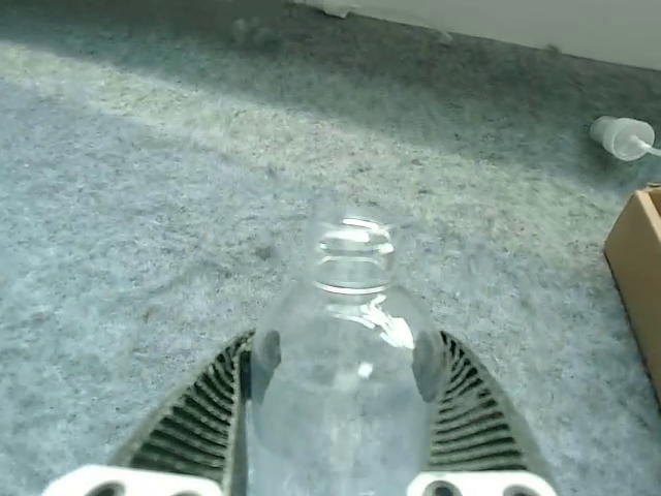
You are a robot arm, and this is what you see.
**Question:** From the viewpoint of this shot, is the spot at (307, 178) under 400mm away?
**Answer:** yes

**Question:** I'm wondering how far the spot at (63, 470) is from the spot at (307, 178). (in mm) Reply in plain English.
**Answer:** I get 187mm.

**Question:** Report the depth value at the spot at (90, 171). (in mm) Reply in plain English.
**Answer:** Approximately 285mm.

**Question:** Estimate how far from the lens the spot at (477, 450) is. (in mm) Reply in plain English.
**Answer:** The spot at (477, 450) sits about 85mm away.

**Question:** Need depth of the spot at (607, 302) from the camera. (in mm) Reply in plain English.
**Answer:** Depth: 229mm.

